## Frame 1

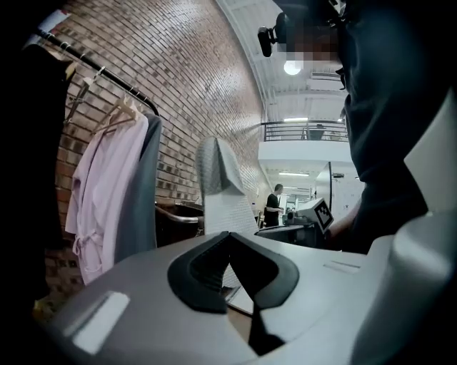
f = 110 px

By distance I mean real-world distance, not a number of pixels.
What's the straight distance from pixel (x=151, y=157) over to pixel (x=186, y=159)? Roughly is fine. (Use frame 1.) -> Around 69 centimetres.
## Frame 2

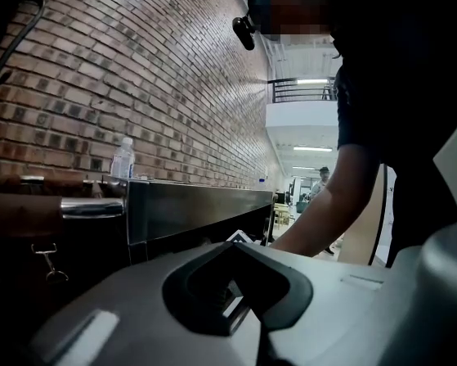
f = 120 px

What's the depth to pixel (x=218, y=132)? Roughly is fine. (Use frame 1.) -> Around 131 centimetres.
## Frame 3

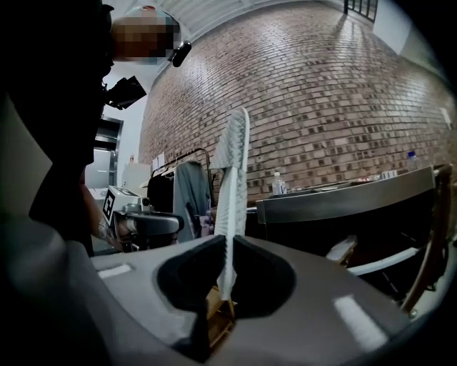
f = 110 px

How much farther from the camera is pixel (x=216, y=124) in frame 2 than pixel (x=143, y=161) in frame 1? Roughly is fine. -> 81 centimetres.
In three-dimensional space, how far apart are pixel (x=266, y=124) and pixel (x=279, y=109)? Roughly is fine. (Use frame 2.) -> Around 48 centimetres.
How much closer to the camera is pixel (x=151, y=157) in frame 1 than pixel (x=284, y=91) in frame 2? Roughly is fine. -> 238 centimetres.
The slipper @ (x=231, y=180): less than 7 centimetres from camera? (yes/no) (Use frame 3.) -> No.
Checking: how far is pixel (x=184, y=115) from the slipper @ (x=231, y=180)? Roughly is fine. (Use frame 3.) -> Around 169 centimetres.
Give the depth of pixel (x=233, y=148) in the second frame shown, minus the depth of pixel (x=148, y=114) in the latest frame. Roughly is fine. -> -83 centimetres.
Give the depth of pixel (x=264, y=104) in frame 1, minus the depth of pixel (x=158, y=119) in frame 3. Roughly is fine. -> 214 centimetres.
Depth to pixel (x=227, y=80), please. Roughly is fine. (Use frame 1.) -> Around 141 centimetres.
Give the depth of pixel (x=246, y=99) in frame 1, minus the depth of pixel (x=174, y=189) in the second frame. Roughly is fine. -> 206 centimetres.
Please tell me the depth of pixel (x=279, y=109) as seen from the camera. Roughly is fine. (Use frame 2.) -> Around 250 centimetres.
